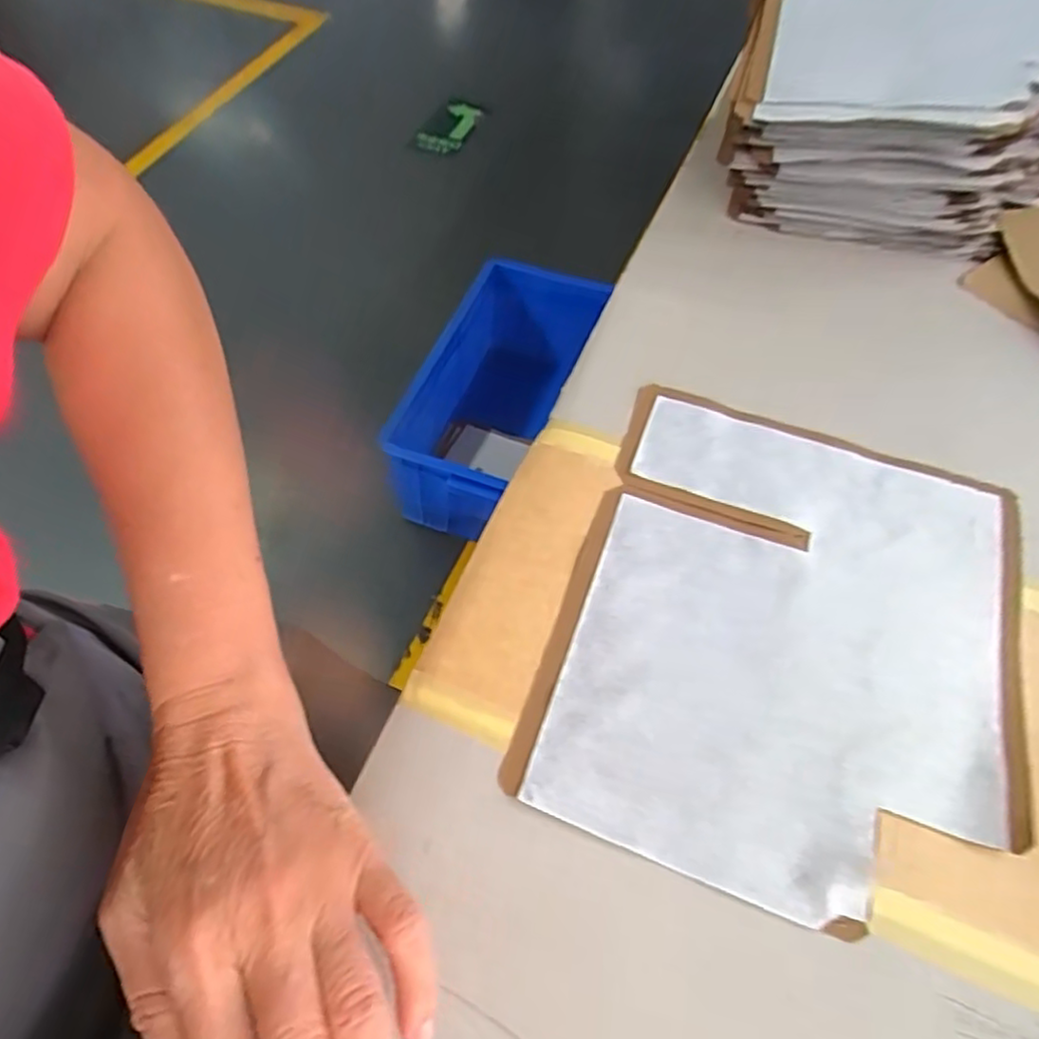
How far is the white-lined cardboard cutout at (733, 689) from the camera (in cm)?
31.0
